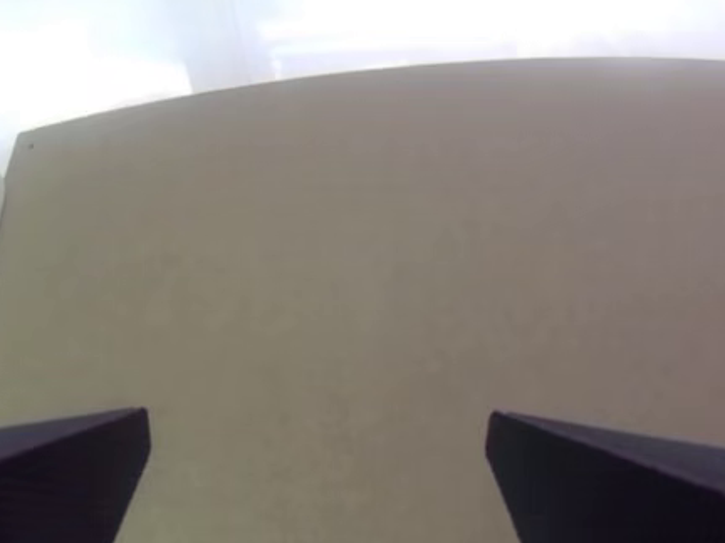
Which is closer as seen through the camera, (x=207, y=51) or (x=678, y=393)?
(x=678, y=393)

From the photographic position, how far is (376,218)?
1.423 feet

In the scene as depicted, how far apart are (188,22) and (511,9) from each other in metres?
0.435

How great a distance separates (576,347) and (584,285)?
0.167 ft

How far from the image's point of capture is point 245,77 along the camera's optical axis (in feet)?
2.531

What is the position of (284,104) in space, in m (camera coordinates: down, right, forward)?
(-0.152, -0.069, 0.508)

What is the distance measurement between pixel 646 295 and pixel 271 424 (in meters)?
0.281

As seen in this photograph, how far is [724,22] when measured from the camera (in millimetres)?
743

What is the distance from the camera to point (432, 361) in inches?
14.59

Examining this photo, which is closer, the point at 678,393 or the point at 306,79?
the point at 678,393

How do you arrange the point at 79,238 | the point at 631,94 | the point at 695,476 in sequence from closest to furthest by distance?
the point at 695,476
the point at 79,238
the point at 631,94

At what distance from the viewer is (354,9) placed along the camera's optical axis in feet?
2.324

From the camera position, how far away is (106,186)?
1.519 ft

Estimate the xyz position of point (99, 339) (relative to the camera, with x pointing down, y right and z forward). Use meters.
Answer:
(0.049, -0.188, 0.384)

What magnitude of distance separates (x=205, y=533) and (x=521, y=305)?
254 mm

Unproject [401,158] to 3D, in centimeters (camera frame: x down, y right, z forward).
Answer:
(-9.2, 3.3, 46.7)

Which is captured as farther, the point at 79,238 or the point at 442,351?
the point at 79,238

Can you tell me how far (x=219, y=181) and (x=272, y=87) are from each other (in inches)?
4.79

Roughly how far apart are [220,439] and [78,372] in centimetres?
12.0

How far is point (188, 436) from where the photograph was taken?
0.346m

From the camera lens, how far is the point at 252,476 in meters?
0.332

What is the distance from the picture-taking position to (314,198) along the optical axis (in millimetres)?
447

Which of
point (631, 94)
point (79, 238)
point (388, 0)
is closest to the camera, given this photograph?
point (79, 238)
